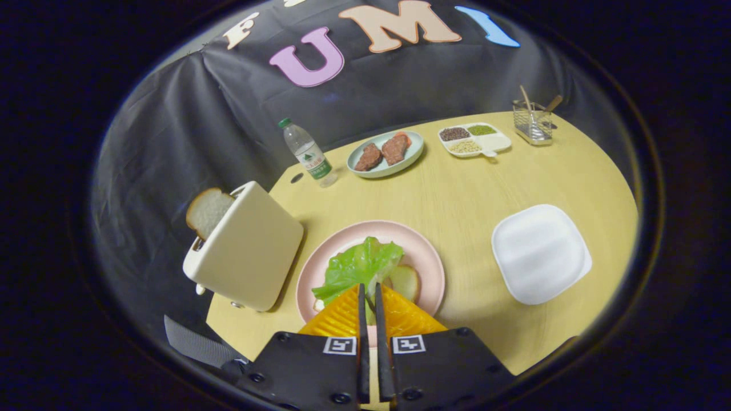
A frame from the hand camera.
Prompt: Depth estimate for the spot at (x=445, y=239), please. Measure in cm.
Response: 25.2 cm.

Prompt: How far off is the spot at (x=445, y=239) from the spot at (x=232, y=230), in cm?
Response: 31.4 cm.

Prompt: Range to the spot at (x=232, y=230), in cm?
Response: 22.3 cm.

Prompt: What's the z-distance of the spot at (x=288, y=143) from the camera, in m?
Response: 0.397 m.

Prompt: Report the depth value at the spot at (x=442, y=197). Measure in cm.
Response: 31.0 cm.

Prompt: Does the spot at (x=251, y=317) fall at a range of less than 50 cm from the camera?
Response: Yes.

